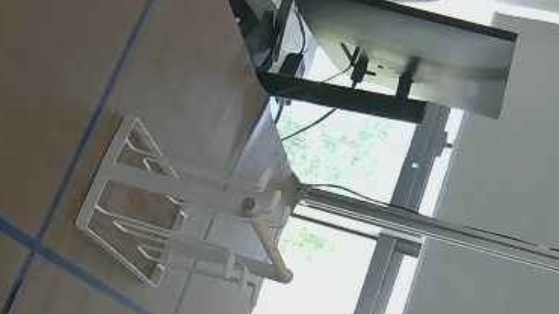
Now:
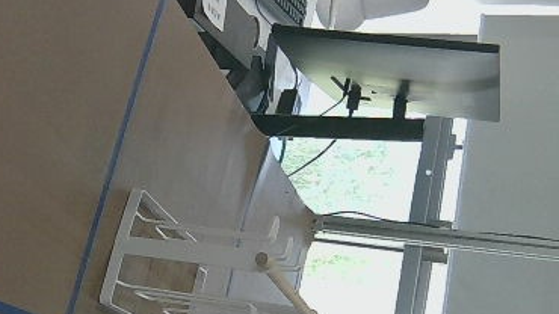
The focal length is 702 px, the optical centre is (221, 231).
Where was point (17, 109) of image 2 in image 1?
[21, 4]
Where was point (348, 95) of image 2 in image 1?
[354, 66]
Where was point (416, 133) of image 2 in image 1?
[415, 116]
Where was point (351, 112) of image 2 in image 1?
[354, 84]
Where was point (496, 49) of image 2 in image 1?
[513, 37]
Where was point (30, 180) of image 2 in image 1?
[24, 82]
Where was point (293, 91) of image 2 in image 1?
[298, 55]
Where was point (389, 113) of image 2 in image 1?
[391, 91]
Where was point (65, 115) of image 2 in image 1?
[69, 22]
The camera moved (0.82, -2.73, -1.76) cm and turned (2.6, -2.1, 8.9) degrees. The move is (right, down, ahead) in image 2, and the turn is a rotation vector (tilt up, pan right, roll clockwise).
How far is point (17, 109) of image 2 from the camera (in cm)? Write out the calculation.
Same point in image 1: (21, 4)
Lens distortion: small
With the camera's turn undone = (21, 4) rotated by (-2.6, 2.1, -8.9) degrees = (21, 71)
Shift in y = 71 - 109 = -38 px
Pixels from centre = 71 - 231 = -160 px
Depth = (focal length × move down - pixels from centre × move ahead) / shift = (702 × (-2.73) - (-160) × (-1.76)) / (-38) = (-1916.46 - 281.6) / (-38) = -2198.06 / (-38) = 57.8 cm
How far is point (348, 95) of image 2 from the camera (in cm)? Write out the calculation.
Same point in image 1: (354, 66)
Lens distortion: small
With the camera's turn undone = (354, 66) rotated by (-2.6, 2.1, -8.9) degrees = (355, 78)
Shift in y = 78 - 95 = -17 px
Pixels from centre = 78 - 231 = -153 px
Depth = (focal length × move down - pixels from centre × move ahead) / shift = (702 × (-2.73) - (-153) × (-1.76)) / (-17) = (-1916.46 - 269.28) / (-17) = -2185.74 / (-17) = 128.6 cm
